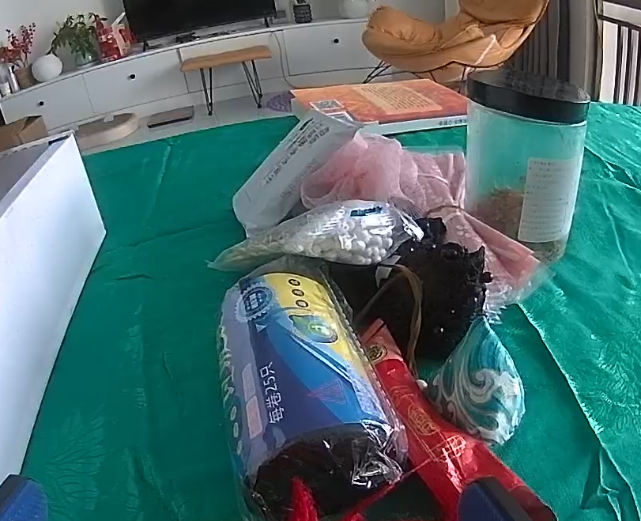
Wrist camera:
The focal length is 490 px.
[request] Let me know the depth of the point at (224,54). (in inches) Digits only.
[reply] 101.0
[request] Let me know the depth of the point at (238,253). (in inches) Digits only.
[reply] 11.3
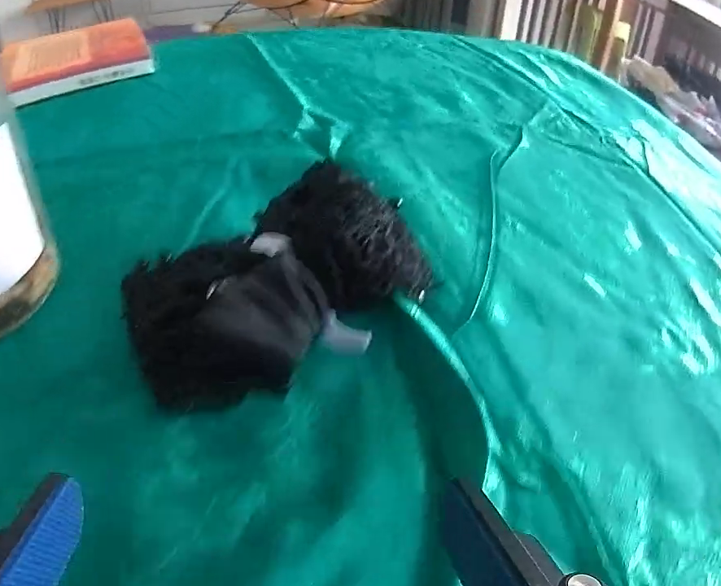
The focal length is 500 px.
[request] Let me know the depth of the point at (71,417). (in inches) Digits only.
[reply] 5.7
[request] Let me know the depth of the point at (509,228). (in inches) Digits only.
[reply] 10.1
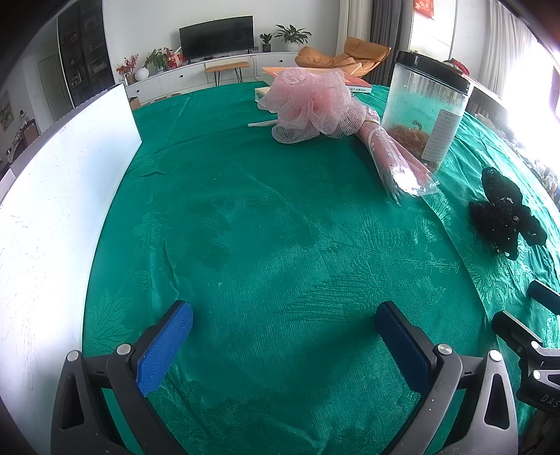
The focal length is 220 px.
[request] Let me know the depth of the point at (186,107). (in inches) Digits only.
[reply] 11.9
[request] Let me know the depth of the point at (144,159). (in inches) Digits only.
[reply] 8.1
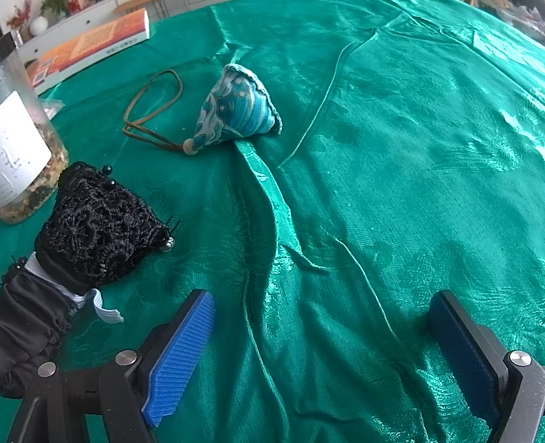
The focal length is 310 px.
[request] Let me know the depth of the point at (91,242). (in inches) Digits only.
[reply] 4.6
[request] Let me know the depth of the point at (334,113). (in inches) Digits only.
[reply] 7.4
